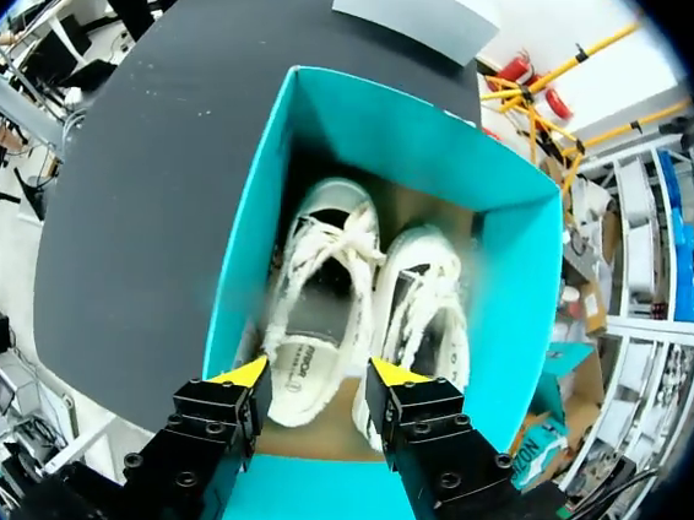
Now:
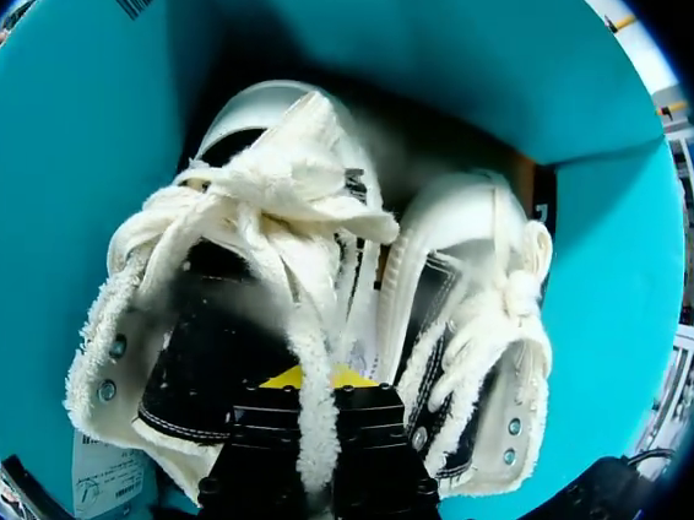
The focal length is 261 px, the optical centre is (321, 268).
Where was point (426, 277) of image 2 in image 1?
[398, 282]
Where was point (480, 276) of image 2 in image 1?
[423, 280]
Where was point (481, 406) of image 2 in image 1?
[435, 347]
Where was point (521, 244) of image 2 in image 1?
[446, 264]
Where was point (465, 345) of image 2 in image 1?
[416, 310]
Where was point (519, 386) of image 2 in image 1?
[452, 336]
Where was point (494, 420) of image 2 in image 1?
[444, 355]
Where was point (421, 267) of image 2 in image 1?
[396, 277]
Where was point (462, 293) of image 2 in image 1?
[415, 288]
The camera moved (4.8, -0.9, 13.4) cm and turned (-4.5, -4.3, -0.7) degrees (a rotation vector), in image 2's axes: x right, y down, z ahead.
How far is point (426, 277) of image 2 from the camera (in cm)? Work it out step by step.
Match in image 1: (398, 282)
Lens distortion: small
With the camera's turn undone = (398, 282) rotated by (4.5, 4.3, 0.7) degrees = (420, 263)
Shift in y = 263 - 277 = -14 px
Pixels from centre = 263 - 268 = -5 px
Depth = (focal length · move down - pixels from centre · move ahead) / shift = (261 · (-0.9) - (-5) · 13.4) / (-14) = (-234.9 - (-67)) / (-14) = -167.9 / (-14) = 12.0 cm
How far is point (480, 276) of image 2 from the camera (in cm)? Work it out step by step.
Match in image 1: (423, 280)
Lens distortion: too large to triangulate
Estimated depth ≈ 10.1 cm
